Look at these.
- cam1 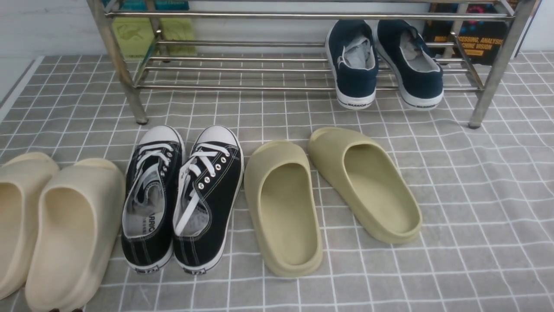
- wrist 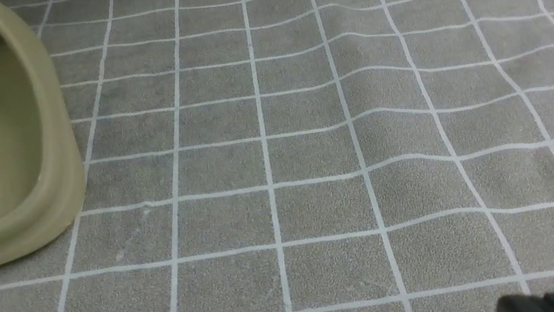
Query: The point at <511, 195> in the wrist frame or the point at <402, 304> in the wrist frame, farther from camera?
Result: point at <511, 195> in the wrist frame
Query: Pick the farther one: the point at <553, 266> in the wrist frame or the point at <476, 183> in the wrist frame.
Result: point at <476, 183> in the wrist frame
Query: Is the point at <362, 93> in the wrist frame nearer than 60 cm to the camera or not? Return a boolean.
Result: True
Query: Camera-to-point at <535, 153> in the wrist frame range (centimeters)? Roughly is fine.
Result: 30
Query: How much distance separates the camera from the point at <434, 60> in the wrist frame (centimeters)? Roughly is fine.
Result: 36
